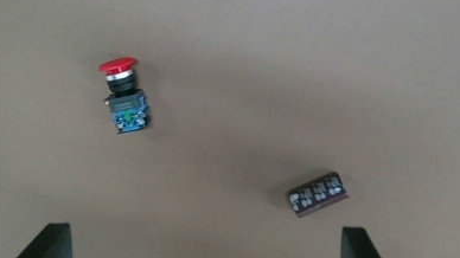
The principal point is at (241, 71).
> Give the coordinates of the red button relative to where the fingertips meet when the gripper is closed, in inches, camera axes x right, y down, z forward.
-4.6, -2.7, 12.8
> Tell me the x, y and z of the small dark component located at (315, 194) as seen from the camera, in inches, with x right, y down, z forward.
3.2, 5.4, 19.9
